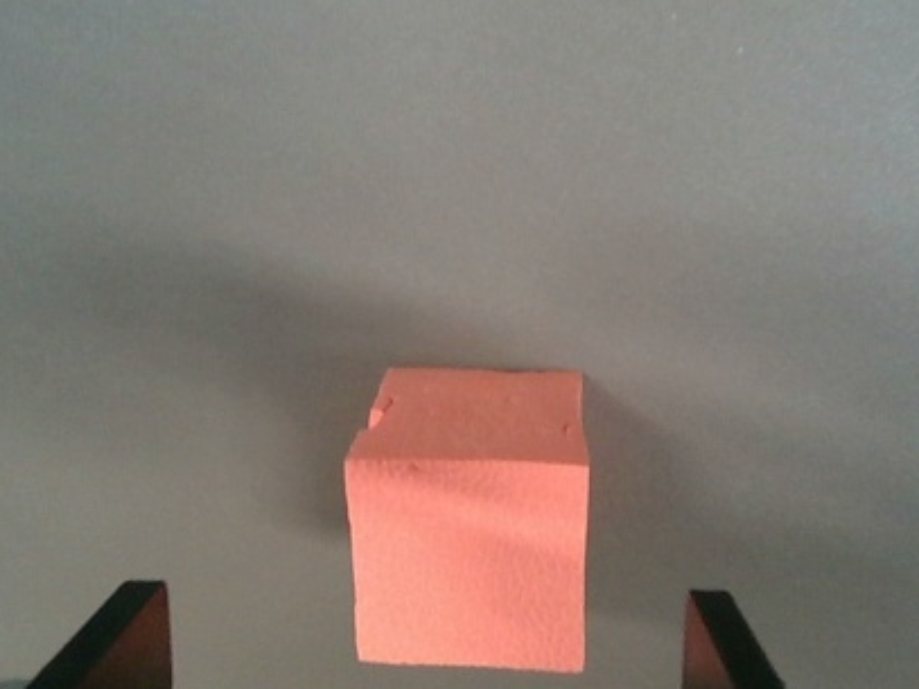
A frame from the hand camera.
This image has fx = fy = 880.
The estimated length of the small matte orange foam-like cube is 8 centimeters.
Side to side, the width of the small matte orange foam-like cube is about 6 centimeters.
